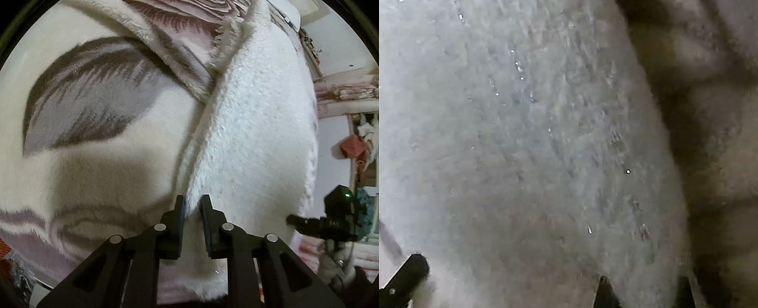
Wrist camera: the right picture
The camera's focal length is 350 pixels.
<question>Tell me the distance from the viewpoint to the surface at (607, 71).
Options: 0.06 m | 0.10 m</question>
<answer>0.10 m</answer>
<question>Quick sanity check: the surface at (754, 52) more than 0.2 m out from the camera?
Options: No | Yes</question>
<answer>No</answer>
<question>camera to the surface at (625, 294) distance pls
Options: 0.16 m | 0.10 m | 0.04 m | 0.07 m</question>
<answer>0.10 m</answer>
